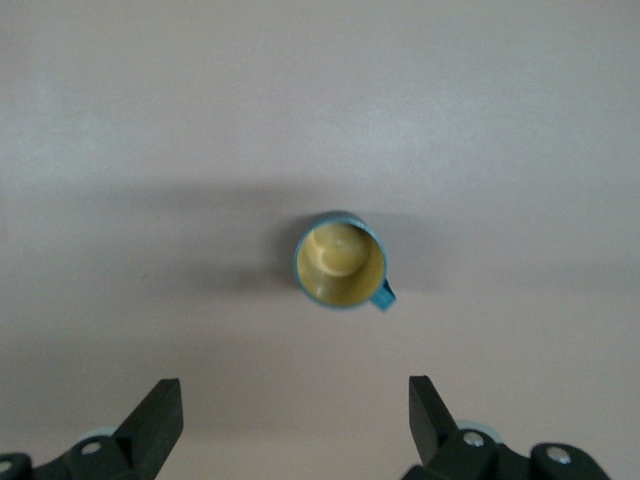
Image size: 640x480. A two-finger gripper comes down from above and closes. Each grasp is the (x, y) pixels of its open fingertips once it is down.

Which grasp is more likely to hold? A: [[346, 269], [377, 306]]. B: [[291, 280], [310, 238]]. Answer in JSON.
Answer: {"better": "A", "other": "slips"}

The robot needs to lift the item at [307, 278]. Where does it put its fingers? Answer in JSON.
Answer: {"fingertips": [[337, 315], [343, 273]]}

